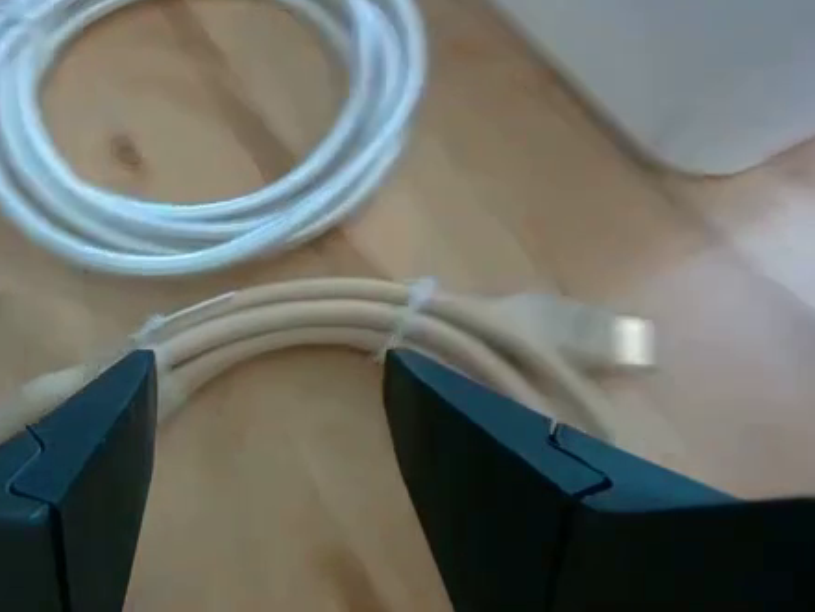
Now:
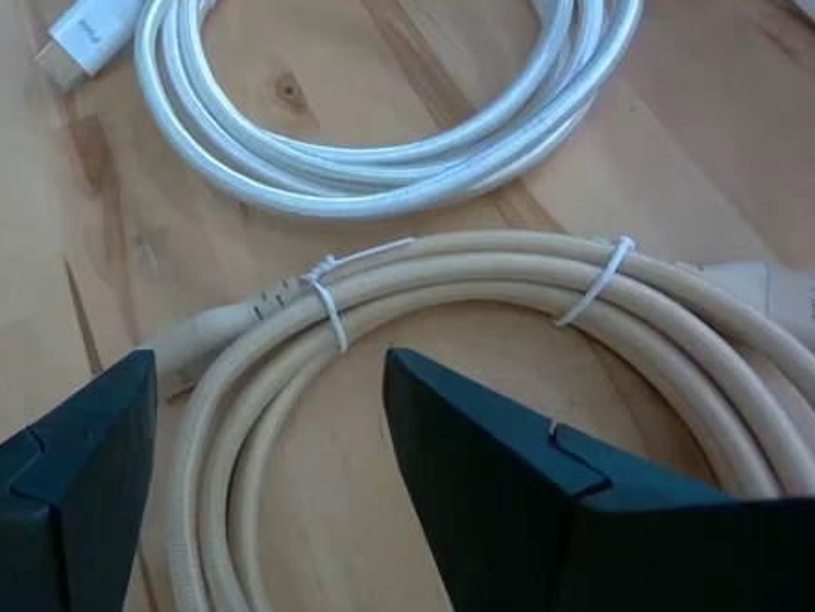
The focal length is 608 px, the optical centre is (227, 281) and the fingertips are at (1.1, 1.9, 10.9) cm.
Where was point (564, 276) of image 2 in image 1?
[372, 318]
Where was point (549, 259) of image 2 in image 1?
[359, 303]
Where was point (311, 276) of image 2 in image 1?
[141, 335]
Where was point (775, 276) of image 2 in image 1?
[546, 305]
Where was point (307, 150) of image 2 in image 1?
[140, 211]
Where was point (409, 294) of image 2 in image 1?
[236, 345]
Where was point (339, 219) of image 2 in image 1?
[171, 276]
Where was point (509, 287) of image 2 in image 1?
[325, 332]
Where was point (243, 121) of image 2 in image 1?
[76, 184]
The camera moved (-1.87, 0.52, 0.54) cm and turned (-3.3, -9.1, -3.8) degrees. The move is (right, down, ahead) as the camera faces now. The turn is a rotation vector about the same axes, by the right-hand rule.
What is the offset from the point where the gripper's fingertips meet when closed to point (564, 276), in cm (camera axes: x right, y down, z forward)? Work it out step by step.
Same point in image 1: (372, 318)
Lens distortion: small
With the camera's turn undone = (372, 318) rotated by (3.3, 9.1, 3.8) degrees = (477, 297)
Parallax in x = 477 - 564 = -87 px
Pixels from centre = 477 - 227 = 250 px
Depth = (focal length * move right - pixels from centre * move ahead) / parallax = (608 * (-1.87) - 250 * 0.54) / (-87) = (-1136.96 - 135) / (-87) = -1271.96 / (-87) = 14.6 cm
Right of the camera = (x - centre x) * depth / focal length = (564 - 227) * 14.6 / 608 = 8.1 cm
Down from the camera = (y - centre y) * depth / focal length = (276 - 281) * 14.6 / 608 = -0.1 cm
From the fingertips = (right, down, depth) - fingertips = (8.1, -0.1, 14.6) - (1.1, 1.9, 10.9) = (7.0, -2.0, 3.7) cm
Is that point where the fingertips would close? no
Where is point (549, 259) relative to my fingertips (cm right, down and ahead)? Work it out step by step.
Same point in image 1: (359, 303)
Lens distortion: small
With the camera's turn undone = (359, 303) rotated by (3.3, 9.1, 3.8) degrees = (464, 281)
Parallax in x = 464 - 549 = -85 px
Pixels from centre = 464 - 227 = 237 px
Depth = (focal length * move right - pixels from centre * move ahead) / parallax = (608 * (-1.87) - 237 * 0.54) / (-85) = (-1136.96 - 127.98) / (-85) = -1264.94 / (-85) = 14.9 cm
Right of the camera = (x - centre x) * depth / focal length = (549 - 227) * 14.9 / 608 = 7.9 cm
Down from the camera = (y - centre y) * depth / focal length = (259 - 281) * 14.9 / 608 = -0.5 cm
From the fingertips = (right, down, depth) - fingertips = (7.9, -0.5, 14.9) - (1.1, 1.9, 10.9) = (6.8, -2.4, 4.0) cm
Is that point where the fingertips would close? no
